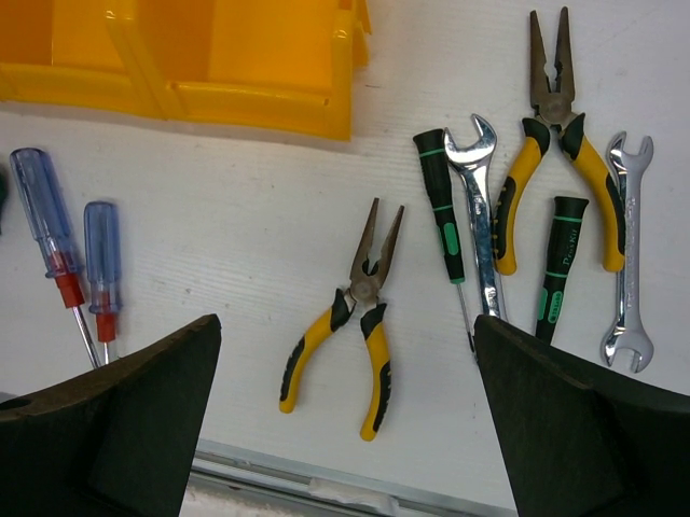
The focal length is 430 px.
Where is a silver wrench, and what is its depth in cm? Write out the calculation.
Position in the image: (626, 336)
Endpoints: (628, 153), (628, 349)
Apparent span = 349 - 153 = 196 px
Physical span ≈ 12.2 cm
Depth = focal length · physical span / apparent span = 430 · 12.2 / 196 = 26.8 cm
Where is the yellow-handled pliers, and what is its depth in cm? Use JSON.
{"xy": [368, 279], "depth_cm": 27.8}
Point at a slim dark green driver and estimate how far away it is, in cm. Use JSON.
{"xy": [566, 225], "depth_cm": 25.2}
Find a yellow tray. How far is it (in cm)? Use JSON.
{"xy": [264, 64], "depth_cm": 27.8}
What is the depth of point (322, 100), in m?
0.235
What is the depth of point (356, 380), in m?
0.299
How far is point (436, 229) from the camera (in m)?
0.279
